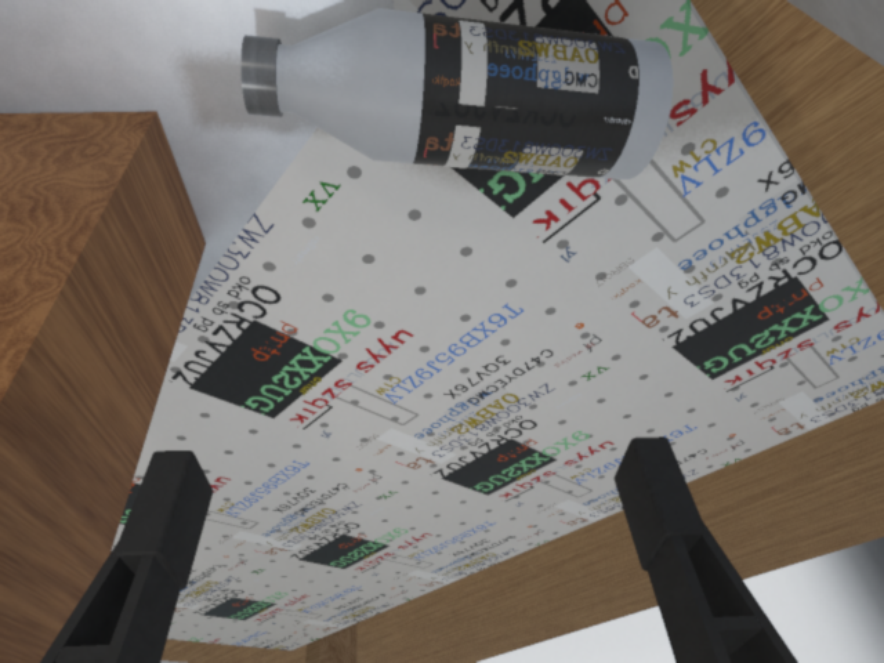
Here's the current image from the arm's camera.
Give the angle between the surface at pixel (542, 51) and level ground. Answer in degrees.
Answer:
65
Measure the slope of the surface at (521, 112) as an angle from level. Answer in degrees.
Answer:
17
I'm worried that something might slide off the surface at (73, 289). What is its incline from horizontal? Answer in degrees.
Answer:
90
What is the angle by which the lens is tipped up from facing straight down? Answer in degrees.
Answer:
49
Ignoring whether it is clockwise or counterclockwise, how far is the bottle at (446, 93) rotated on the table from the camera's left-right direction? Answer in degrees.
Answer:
8
